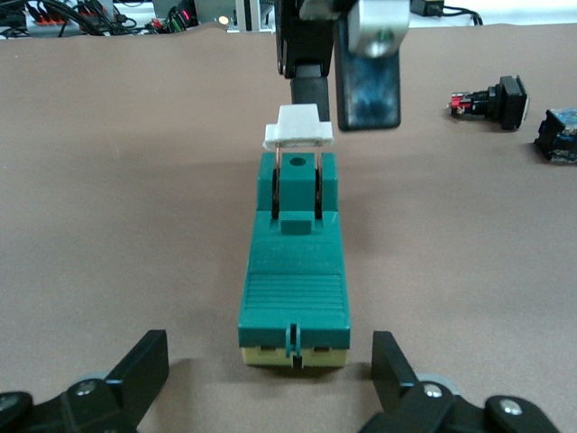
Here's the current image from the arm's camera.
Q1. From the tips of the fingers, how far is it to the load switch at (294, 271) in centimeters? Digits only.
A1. 4.5

